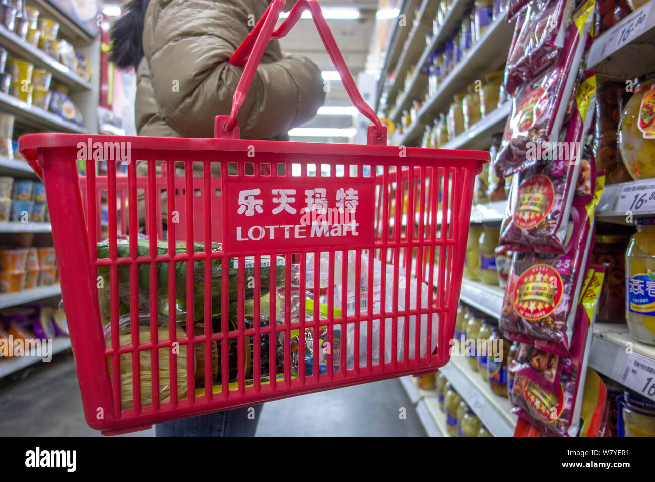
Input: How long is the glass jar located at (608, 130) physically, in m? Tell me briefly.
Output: 0.126 m end to end.
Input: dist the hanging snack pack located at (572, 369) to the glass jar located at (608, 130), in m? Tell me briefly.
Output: Straight line: 0.294 m.
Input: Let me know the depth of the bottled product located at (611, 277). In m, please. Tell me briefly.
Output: About 0.601 m from the camera.
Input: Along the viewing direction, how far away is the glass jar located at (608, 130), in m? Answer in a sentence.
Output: I'd say 0.606 m.
